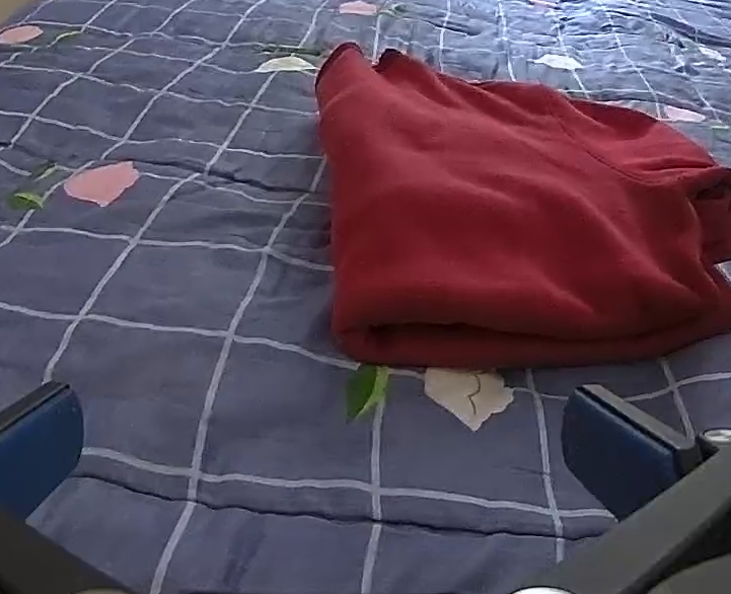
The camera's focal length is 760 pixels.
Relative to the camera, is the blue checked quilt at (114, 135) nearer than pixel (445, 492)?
No
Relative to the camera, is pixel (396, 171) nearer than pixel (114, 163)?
Yes
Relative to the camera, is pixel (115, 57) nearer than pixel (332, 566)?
No
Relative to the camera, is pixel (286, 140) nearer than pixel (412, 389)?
No
